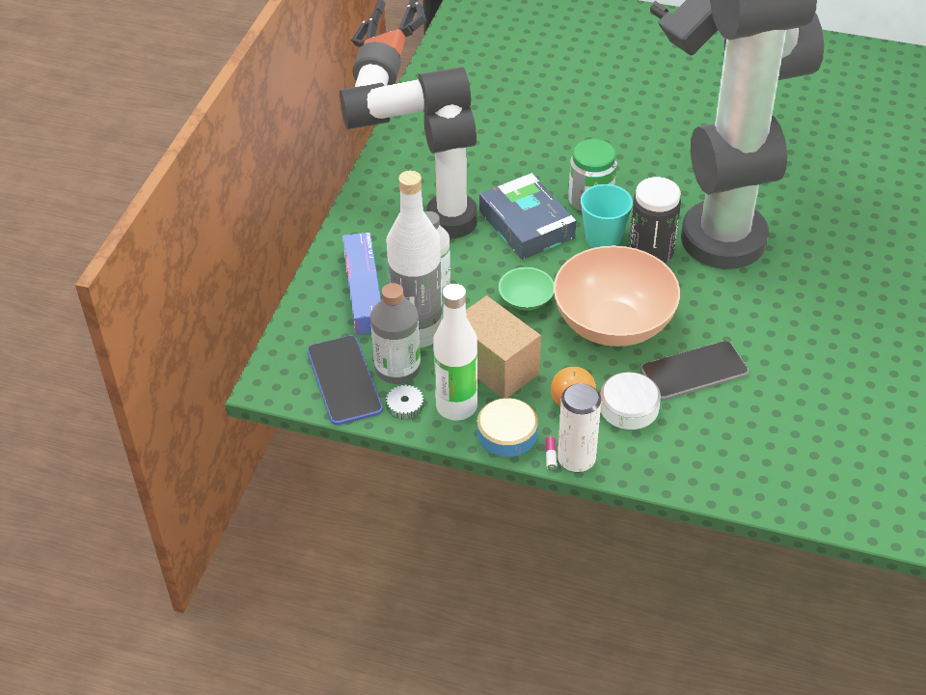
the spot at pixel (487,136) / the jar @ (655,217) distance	1.4 ft
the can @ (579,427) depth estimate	6.2 ft
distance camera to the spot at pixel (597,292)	7.1 ft
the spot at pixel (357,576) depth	8.5 ft
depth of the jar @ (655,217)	7.0 ft
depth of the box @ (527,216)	7.4 ft
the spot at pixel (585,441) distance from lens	6.2 ft
